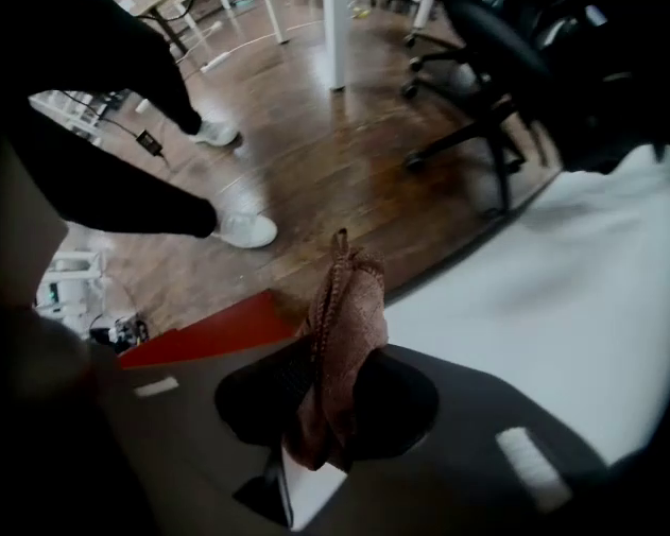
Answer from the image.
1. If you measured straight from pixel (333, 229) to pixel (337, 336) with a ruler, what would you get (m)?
Around 0.592 metres.
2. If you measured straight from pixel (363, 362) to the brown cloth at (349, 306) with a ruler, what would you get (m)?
Around 0.032 metres.
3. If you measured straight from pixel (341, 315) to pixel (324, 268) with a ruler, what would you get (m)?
Around 0.570 metres.
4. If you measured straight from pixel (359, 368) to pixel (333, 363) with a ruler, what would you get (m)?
Around 0.015 metres.
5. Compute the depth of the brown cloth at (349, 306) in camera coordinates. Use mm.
92 millimetres, roughly.
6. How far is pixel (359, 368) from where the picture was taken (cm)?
Approximately 8.0 centimetres.
